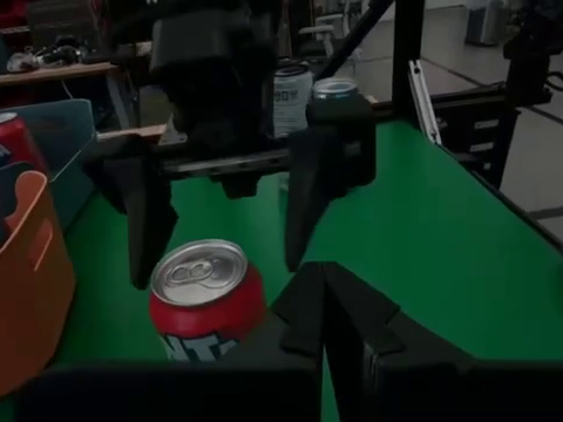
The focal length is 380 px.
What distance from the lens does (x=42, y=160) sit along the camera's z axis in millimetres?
563

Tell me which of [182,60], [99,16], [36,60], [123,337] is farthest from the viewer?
[99,16]

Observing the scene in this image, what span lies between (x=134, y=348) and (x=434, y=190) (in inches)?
14.88

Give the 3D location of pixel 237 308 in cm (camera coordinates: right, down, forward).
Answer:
(-2.3, 5.0, 19.5)

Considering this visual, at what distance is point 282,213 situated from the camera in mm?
469

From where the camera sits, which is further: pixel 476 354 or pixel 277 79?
pixel 277 79

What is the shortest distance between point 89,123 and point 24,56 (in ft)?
6.781

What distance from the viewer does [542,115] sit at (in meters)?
2.744

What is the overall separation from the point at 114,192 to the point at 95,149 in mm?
33

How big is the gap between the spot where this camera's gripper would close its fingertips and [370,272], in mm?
269

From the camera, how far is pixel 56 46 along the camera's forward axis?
224.8cm

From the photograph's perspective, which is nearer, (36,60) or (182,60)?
(182,60)

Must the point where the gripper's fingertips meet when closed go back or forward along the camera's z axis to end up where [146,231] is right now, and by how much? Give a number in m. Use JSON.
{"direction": "forward", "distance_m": 0.111}

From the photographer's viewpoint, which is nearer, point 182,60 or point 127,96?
point 182,60

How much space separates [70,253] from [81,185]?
4.65 inches

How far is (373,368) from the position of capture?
2.39 inches

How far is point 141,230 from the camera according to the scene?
0.713 feet

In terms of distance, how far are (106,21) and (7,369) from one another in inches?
127.10

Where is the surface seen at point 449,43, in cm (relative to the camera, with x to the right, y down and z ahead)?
(195.8, -194.6, 440.8)

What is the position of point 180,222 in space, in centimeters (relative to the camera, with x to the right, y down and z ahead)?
(-12.8, 1.4, 47.8)

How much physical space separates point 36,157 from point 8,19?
3.030 m

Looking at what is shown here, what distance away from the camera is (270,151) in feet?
0.784

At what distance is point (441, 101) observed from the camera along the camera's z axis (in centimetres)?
68.9

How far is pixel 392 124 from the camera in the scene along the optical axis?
66.2 cm

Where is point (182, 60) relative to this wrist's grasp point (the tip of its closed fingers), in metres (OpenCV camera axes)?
(-0.062, -0.099, 0.090)

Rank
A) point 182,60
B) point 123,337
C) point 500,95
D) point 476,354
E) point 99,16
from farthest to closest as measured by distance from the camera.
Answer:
point 99,16 > point 500,95 > point 123,337 > point 476,354 > point 182,60

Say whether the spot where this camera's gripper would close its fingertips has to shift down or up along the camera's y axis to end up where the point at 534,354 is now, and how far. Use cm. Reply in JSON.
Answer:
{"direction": "down", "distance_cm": 8.5}
